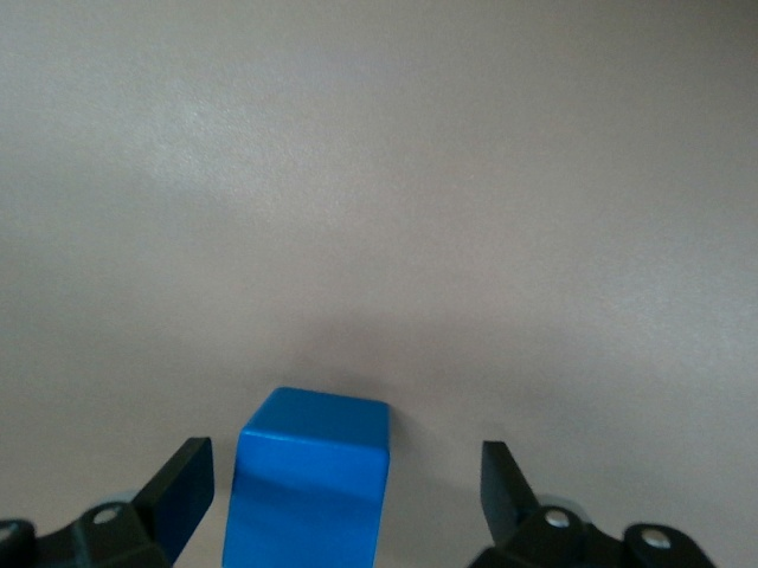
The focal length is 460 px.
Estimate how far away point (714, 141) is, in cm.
18.0
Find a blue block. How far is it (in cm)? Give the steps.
Pixel: (312, 466)
Edges: (234, 474), (382, 494)
Size in pixels = √((382 - 234)² + (494 - 474)²) = 149 px
Physical size ≈ 4.6 cm
Distance from the camera = focal length · physical size / size in pixels = 460 · 4.6 / 149 = 14.2 cm
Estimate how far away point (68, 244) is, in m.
0.18
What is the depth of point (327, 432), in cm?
14.9
